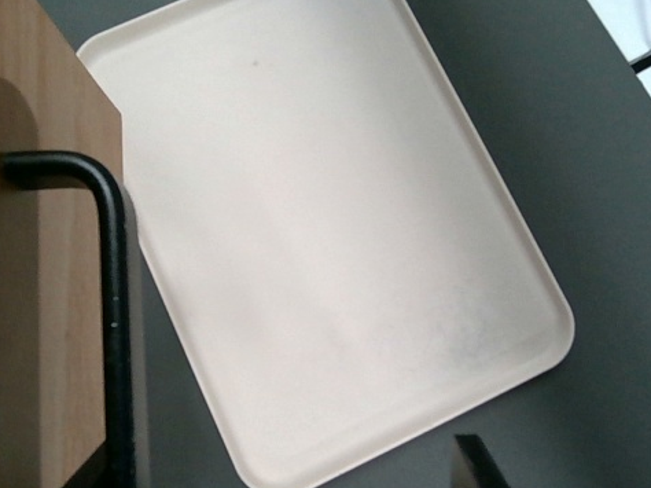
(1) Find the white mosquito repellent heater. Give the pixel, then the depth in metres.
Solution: No white mosquito repellent heater in view.
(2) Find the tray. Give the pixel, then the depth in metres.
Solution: (331, 206), 0.413 meters
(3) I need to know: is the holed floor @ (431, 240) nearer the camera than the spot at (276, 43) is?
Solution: No holed floor in view.
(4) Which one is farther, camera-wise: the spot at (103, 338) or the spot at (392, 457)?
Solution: The spot at (392, 457).
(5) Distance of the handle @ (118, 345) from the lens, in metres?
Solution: About 0.130 meters.
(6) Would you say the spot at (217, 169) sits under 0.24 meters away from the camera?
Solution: No.
